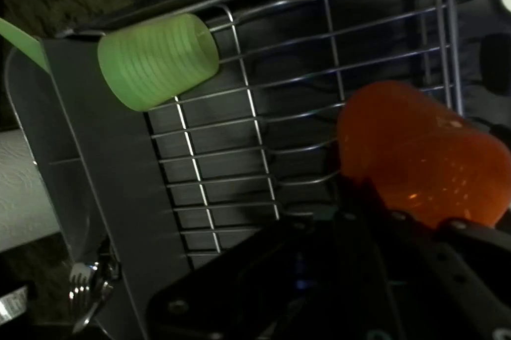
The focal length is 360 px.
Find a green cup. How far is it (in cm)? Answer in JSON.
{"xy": [157, 61], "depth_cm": 30.8}
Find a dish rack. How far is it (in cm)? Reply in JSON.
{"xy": [262, 118], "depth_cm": 36.7}
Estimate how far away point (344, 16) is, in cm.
31.5
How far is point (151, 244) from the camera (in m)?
0.393
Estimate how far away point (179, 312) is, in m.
0.083
